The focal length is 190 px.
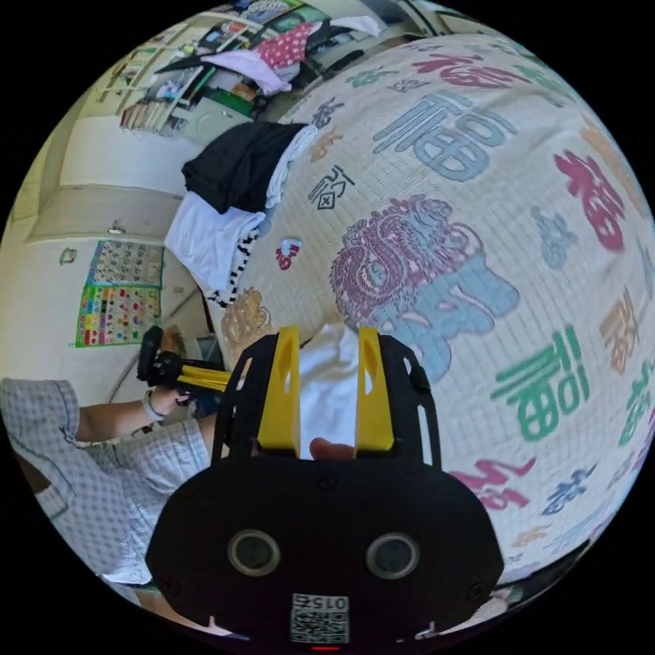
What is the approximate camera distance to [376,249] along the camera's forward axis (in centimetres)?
15.3

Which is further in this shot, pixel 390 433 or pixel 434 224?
pixel 434 224

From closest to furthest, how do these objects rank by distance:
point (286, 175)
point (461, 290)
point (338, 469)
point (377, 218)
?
point (338, 469) → point (461, 290) → point (377, 218) → point (286, 175)

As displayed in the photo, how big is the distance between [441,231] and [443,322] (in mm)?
69

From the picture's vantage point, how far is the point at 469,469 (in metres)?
0.108

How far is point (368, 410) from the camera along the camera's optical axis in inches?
2.73

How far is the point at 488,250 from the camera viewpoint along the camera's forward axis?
0.100 m

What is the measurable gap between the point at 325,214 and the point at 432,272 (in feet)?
0.417

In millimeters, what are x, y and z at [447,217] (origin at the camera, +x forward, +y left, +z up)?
(115, -90, 88)

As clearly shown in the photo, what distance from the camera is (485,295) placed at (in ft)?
0.345

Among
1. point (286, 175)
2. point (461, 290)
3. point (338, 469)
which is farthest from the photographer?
point (286, 175)

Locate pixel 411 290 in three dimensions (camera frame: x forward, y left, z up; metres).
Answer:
(0.138, -0.063, 0.032)

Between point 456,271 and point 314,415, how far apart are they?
0.618 feet

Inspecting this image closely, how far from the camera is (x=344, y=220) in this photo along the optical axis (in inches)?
6.66

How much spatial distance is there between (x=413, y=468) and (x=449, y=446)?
11.5 cm

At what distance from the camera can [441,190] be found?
0.371 ft

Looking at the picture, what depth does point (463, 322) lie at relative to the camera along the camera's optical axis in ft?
0.380

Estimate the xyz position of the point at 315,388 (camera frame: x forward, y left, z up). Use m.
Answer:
(0.194, 0.014, -0.058)

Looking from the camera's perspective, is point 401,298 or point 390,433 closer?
point 390,433

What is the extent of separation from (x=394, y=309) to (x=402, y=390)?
8.5cm

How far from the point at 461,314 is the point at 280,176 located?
0.941ft

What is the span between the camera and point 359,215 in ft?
0.521
